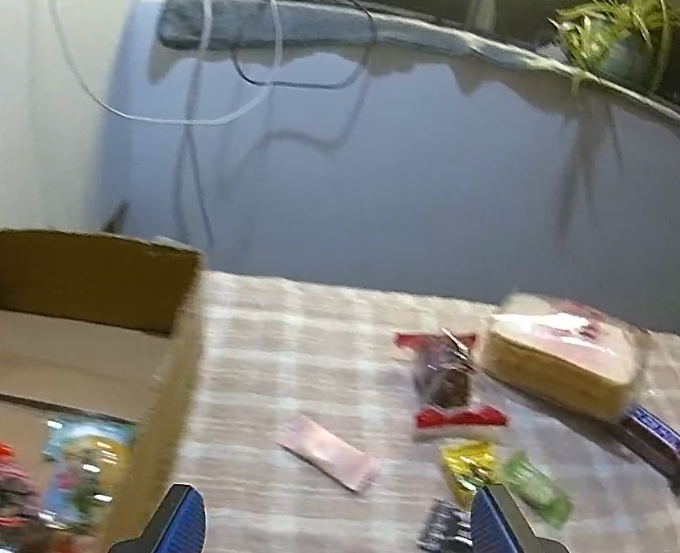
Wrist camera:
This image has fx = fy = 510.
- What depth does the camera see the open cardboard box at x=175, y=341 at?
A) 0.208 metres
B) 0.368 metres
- A
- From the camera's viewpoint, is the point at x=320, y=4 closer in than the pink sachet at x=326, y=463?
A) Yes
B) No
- B
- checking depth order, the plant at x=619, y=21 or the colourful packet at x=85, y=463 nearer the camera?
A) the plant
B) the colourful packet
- B
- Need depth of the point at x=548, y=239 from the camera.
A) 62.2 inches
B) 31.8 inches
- B
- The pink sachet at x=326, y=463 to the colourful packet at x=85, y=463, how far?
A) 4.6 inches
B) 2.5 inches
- A
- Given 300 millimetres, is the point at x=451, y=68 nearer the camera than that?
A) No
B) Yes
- A
